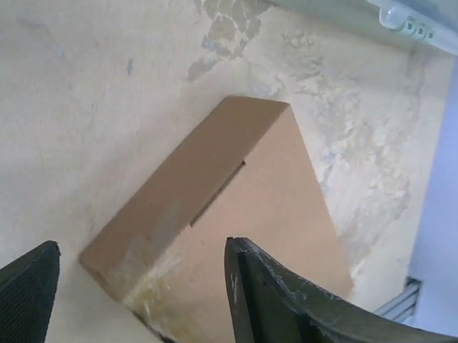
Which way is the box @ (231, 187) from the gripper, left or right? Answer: right
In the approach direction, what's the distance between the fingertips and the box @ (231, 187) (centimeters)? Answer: 9.6
